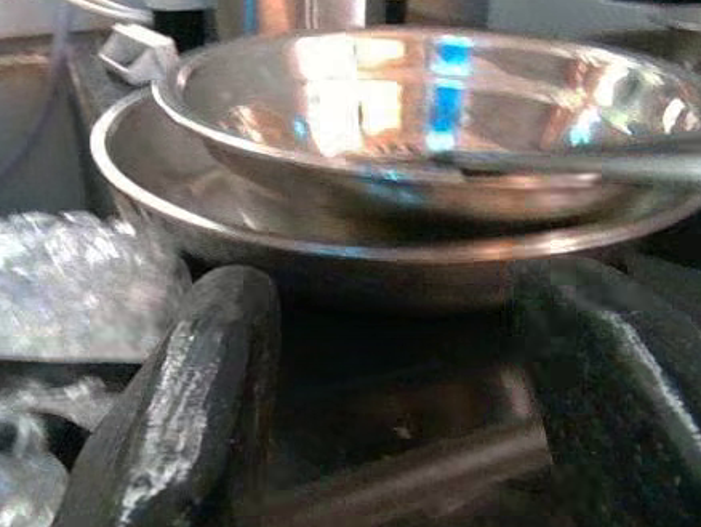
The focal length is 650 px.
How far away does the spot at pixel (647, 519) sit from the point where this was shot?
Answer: 6.6 centimeters or so.
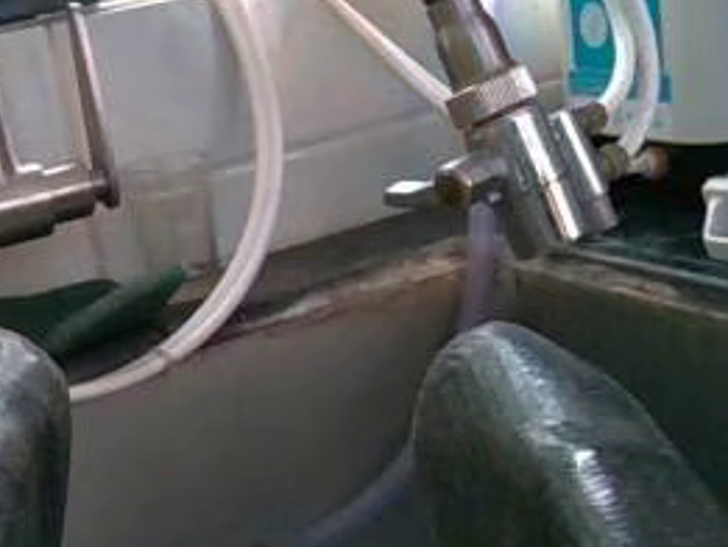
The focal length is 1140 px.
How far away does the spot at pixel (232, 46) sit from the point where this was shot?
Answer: 48.9 centimeters or so.
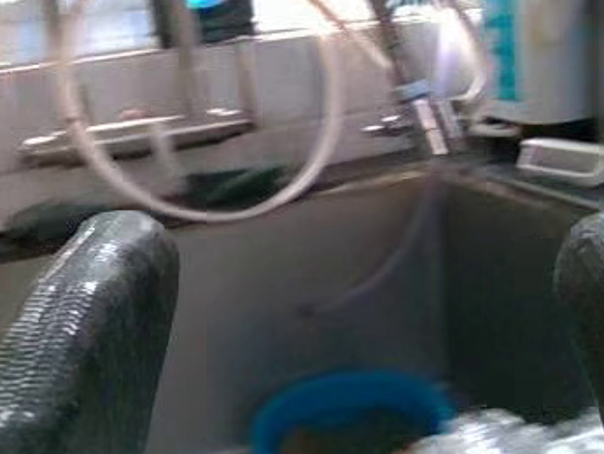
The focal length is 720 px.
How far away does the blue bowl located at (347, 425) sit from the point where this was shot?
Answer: 60.4 centimeters or so.
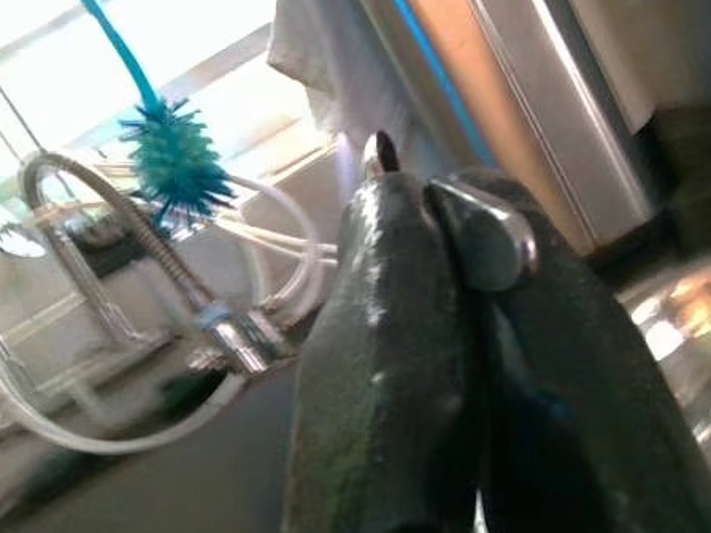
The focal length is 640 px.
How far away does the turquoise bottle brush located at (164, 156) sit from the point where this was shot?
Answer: 40.3 centimeters or so.
